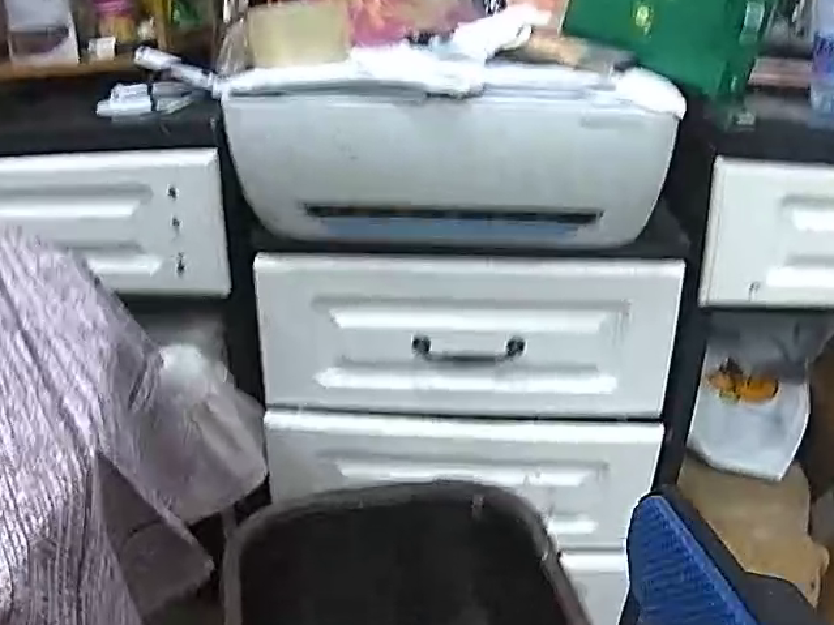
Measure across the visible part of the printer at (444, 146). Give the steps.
Real size: about 40.0 cm
Endpoints: (227, 138), (670, 155)
Size in the image = sqrt((670 - 227)^2 + (155 - 138)^2) = 443 px
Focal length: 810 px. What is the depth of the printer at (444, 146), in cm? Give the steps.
Distance = focal length * real size / size in the image = 810 * 40.0 / 443 = 73.1 cm
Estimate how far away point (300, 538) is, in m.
0.541
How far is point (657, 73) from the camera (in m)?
0.742
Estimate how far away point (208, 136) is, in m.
0.764
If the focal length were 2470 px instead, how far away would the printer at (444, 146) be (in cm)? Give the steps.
Distance = focal length * real size / size in the image = 2470 * 40.0 / 443 = 223.0 cm
